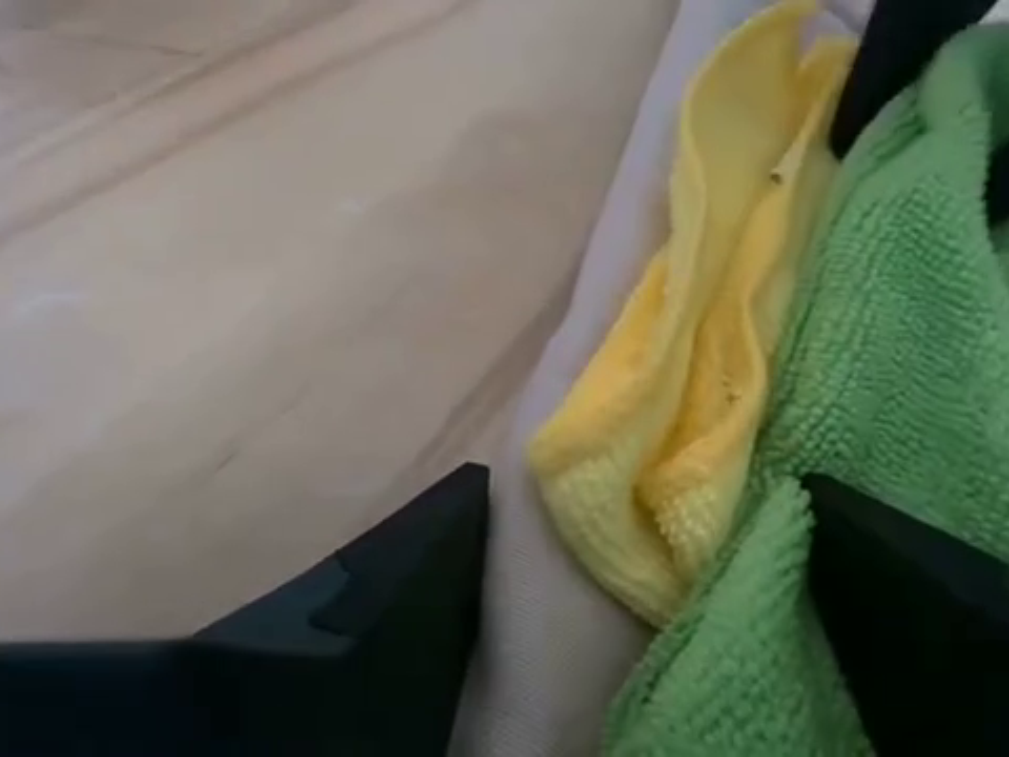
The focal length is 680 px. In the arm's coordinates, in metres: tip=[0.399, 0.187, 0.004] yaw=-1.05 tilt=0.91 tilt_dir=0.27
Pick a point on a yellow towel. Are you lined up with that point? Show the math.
Yellow towel: at (644, 444)
Where the gripper would land if lowered vertically: (647, 496)
Error right in the picture: about -0.005 m
Error up in the picture: about 0.003 m
Picture right, in the arm's axes = (cos(yaw), sin(yaw)) = (cos(-1.05), sin(-1.05)) = (0.498, -0.867)
Picture up, in the arm's axes = (-sin(yaw), cos(yaw)) = (0.867, 0.498)
Move = error right * picture right + error up * picture up = -0.005 * (0.498, -0.867) + 0.003 * (0.867, 0.498) = (0.000, 0.006) m
Target = tip + move = (0.399, 0.187) + (0.000, 0.006) = (0.399, 0.193) m
Distance to move = sqrt(0.000^2 + 0.006^2) = 0.006 m
Lined up (within 0.02 m)? 0.006 < 0.02, so yes
